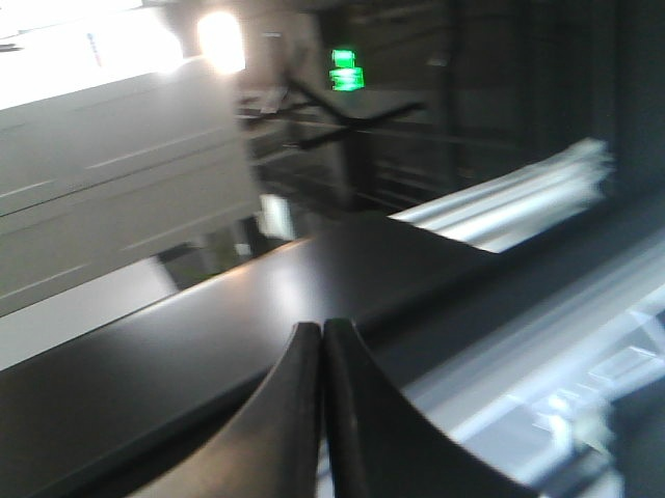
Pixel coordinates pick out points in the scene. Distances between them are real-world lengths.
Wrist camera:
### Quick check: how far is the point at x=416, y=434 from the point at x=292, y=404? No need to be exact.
0.02 m.

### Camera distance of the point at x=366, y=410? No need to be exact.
0.08 m.

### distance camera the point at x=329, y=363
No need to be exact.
0.10 m.

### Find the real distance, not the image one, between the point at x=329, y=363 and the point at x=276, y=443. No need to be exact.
0.03 m.

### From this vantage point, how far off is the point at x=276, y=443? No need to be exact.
0.07 m.

